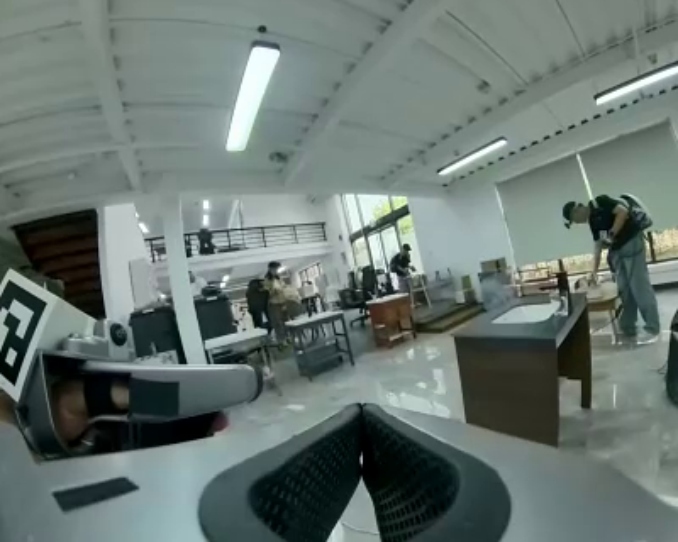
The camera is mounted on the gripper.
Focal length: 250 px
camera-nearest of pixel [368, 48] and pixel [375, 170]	pixel [368, 48]
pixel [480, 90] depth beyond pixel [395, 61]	0.4 metres
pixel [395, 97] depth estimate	2.3 metres
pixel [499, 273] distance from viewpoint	4.3 metres
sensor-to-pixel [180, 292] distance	2.7 metres
